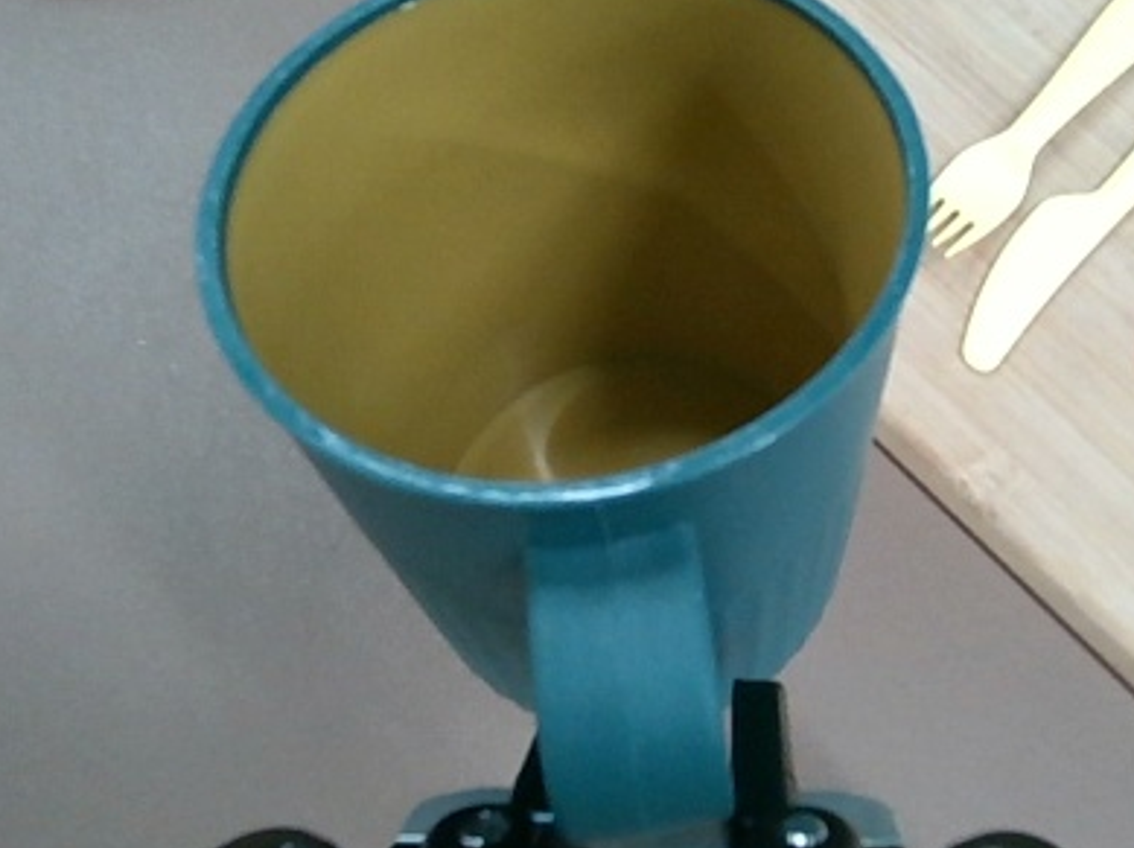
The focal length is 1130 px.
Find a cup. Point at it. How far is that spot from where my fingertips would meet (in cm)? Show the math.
Where the fingertips would meet: pixel (667, 792), depth ≈ 16.4 cm
Cup: pixel (564, 228), depth ≈ 20.4 cm
Ahead = object depth - fingertip depth = 20.4 - 16.4 = 4.0 cm
Right of the fingertips ≈ -2.1 cm
Down from the fingertips ≈ -8.7 cm
Total distance = sqrt(ahead^2 + right^2 + down^2) = sqrt(4.0^2 + (-2.1)^2 + (-8.7)^2) = 9.8 cm
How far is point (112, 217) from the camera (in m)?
0.34
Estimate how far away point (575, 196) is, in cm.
19.9
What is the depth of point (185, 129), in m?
0.36
